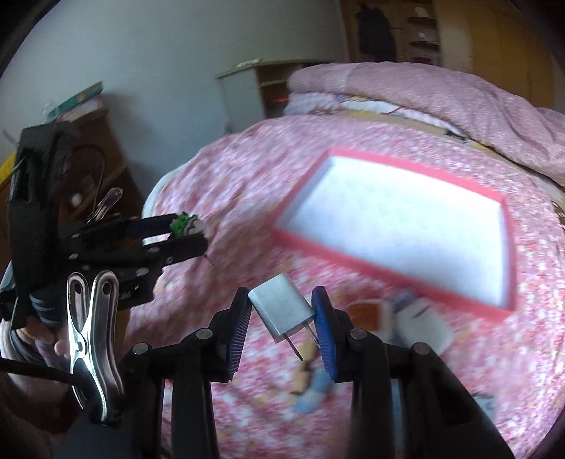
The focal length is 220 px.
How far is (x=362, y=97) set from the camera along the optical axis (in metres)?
0.639

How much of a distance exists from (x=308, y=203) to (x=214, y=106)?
4.954 feet

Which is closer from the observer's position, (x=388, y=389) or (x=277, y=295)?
(x=388, y=389)

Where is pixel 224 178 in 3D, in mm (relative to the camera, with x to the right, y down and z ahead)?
(-106, -106, 373)

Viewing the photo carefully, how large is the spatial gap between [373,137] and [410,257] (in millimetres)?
321

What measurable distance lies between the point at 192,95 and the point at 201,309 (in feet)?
5.008

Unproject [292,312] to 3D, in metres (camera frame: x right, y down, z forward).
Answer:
(0.005, 0.037, 0.104)

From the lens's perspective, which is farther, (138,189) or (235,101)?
(235,101)

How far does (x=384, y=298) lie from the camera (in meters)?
0.184

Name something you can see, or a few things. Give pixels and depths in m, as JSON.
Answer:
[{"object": "white plug adapter", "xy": [283, 309], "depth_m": 0.105}, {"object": "orange-capped bottle", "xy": [367, 313], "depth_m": 0.147}]

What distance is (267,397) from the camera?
0.491ft

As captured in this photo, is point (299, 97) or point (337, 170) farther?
point (299, 97)

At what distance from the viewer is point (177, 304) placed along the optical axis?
0.233 metres

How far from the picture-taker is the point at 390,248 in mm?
213

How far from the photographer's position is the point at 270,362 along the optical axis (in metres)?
0.172

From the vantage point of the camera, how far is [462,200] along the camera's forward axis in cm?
22.2

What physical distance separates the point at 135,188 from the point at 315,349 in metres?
1.314

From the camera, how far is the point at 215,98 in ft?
4.325
